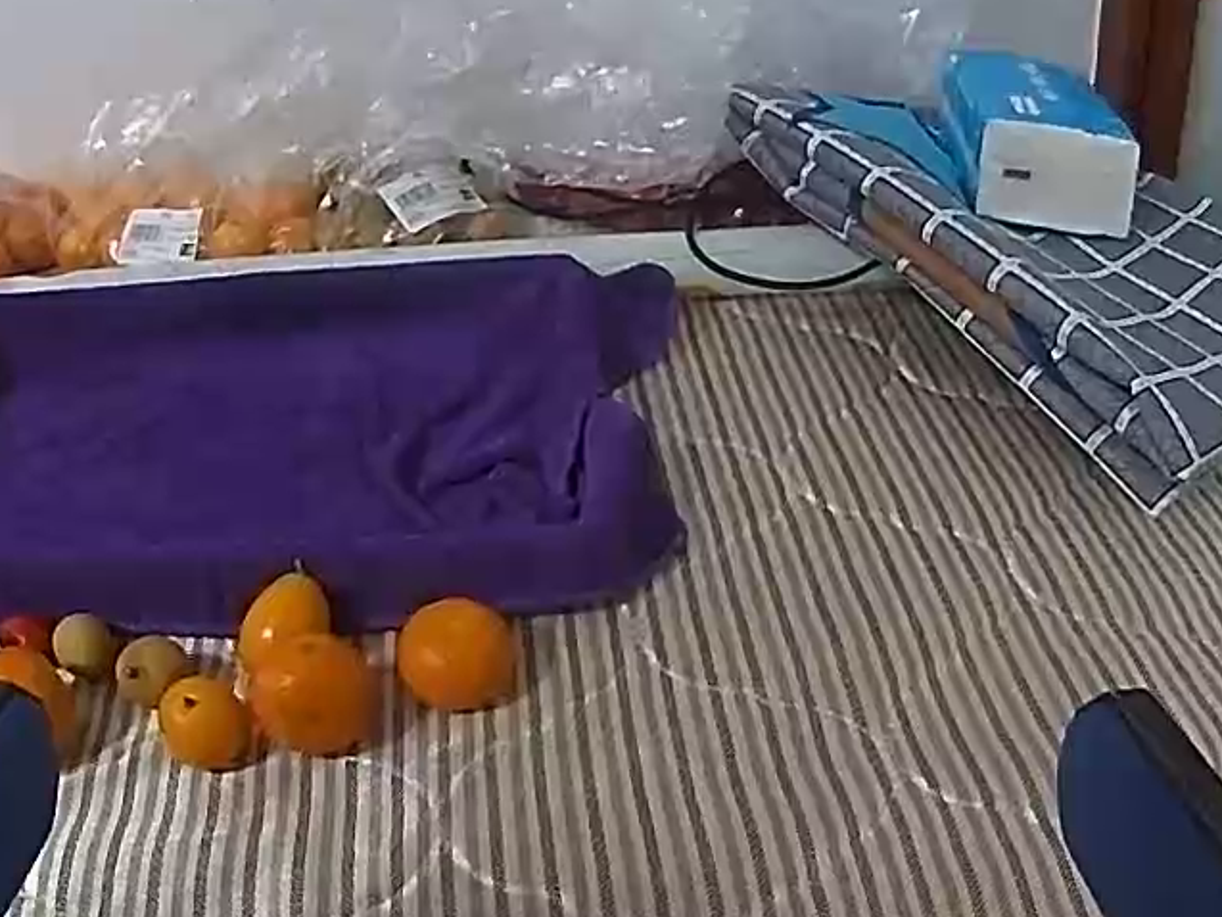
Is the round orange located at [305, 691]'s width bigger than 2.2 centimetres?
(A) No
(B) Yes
(B) Yes
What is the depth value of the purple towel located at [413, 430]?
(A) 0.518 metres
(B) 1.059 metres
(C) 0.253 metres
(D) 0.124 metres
(A) 0.518 metres
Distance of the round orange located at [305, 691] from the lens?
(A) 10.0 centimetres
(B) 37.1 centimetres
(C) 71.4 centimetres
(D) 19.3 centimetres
(B) 37.1 centimetres
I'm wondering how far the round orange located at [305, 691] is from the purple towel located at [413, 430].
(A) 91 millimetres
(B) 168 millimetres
(B) 168 millimetres
